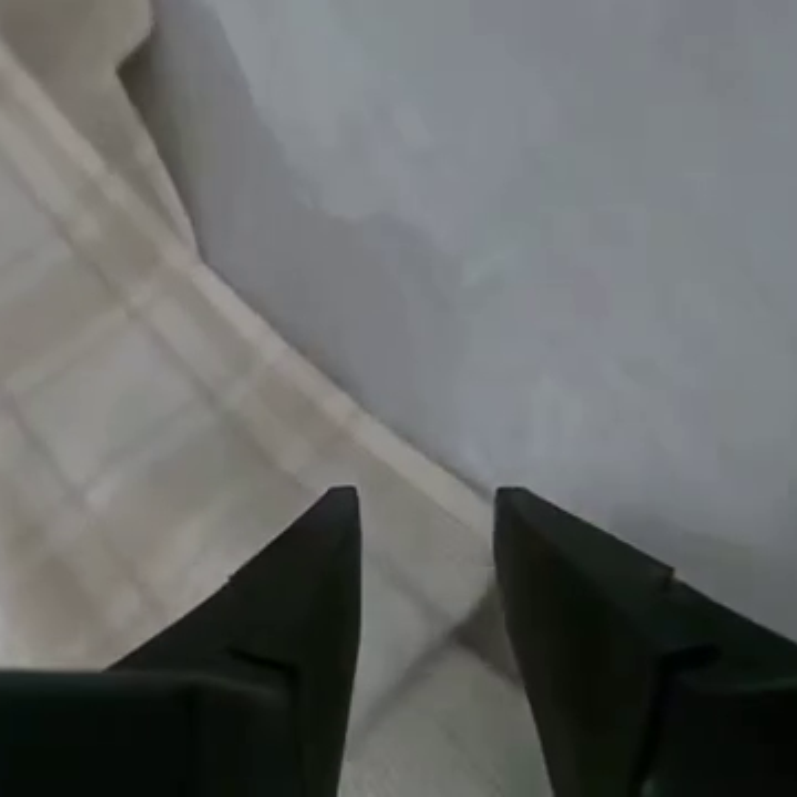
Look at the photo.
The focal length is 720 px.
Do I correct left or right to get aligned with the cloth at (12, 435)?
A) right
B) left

B

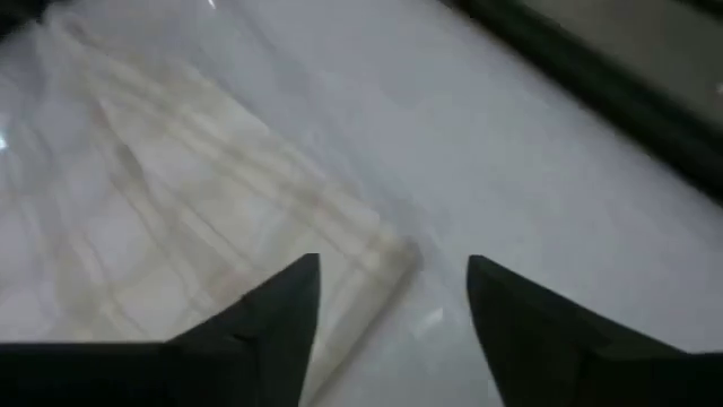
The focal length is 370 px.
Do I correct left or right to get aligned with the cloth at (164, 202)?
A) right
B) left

B

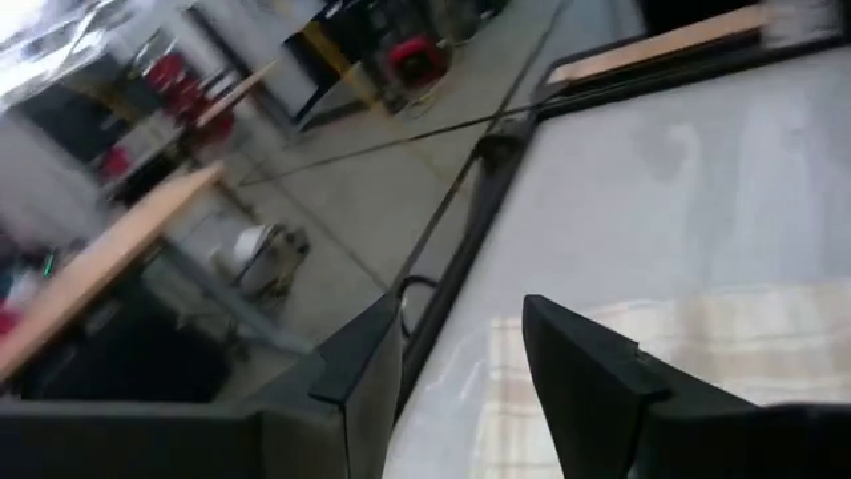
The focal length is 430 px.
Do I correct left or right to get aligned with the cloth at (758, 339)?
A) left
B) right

B

